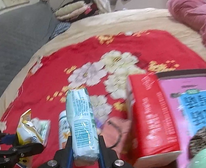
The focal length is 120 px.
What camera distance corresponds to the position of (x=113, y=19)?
115.8 centimetres

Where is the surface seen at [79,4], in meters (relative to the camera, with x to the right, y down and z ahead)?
(-0.307, -1.288, 1.620)

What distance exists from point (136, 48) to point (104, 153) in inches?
20.53

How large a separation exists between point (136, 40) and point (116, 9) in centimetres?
241.2

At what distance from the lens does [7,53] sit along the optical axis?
0.726 metres

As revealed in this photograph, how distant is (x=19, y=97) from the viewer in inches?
19.30

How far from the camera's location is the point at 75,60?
58.8 centimetres

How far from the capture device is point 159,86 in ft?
0.757

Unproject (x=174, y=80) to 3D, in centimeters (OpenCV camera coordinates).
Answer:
(21.8, -2.1, 33.1)

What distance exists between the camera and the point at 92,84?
41.3 cm

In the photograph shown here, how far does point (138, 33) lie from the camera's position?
64.2 cm

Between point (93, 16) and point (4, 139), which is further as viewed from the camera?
point (93, 16)

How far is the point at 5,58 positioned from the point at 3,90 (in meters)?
0.265

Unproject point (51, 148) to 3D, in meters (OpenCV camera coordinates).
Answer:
(-0.128, 0.158, 0.255)

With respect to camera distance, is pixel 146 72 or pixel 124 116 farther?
pixel 146 72

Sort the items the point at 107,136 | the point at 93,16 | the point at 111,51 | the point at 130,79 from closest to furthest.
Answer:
the point at 107,136, the point at 130,79, the point at 111,51, the point at 93,16

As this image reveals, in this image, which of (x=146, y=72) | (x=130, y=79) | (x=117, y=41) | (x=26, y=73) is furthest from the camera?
(x=26, y=73)

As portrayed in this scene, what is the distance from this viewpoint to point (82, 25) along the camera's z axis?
1.284 m

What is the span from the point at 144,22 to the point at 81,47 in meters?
0.614

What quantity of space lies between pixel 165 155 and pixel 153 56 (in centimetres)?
40.1

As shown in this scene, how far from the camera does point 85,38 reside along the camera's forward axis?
865 mm

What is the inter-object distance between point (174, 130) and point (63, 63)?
0.568 meters

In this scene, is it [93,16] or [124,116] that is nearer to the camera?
[124,116]
